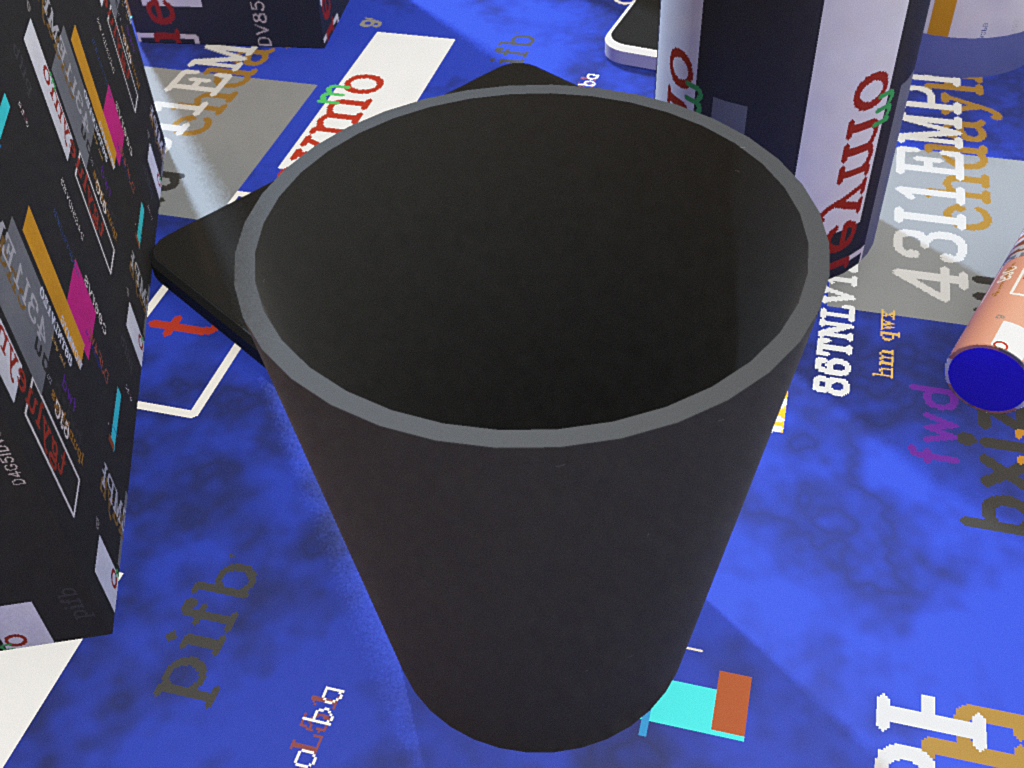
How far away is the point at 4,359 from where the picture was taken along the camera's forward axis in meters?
0.20

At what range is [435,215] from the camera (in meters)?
0.21

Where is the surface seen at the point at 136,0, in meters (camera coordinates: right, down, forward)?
(-0.141, -0.144, 0.422)

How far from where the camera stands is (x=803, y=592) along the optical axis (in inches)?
9.55

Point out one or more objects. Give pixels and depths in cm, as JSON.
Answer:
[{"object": "cup", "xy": [534, 325], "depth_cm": 22.8}]

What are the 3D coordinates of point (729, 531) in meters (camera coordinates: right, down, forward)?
(0.036, 0.025, 0.188)

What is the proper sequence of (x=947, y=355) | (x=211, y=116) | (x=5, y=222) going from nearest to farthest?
(x=5, y=222) → (x=947, y=355) → (x=211, y=116)

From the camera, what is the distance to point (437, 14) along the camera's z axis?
0.44 meters

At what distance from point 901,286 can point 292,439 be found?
17.2cm

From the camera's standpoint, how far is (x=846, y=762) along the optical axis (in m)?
0.21

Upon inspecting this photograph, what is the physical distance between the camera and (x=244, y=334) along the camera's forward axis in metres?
0.30

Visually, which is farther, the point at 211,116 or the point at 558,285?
the point at 211,116

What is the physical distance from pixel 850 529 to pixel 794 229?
0.10 metres

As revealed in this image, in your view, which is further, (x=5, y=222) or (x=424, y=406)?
(x=424, y=406)

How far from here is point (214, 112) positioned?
396 mm

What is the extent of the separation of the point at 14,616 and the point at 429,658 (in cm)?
9.3

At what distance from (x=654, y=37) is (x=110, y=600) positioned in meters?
0.28

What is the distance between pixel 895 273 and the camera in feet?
1.05
